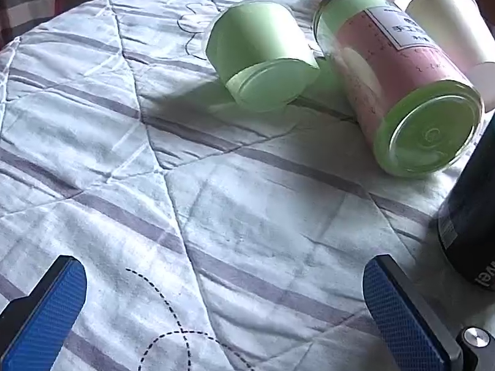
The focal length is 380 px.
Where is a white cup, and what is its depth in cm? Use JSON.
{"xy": [443, 10], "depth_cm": 23.3}
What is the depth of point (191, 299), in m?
0.143
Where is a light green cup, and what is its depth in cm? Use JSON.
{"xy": [259, 51], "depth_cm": 20.0}
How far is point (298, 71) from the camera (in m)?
0.211
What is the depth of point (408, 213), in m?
0.172
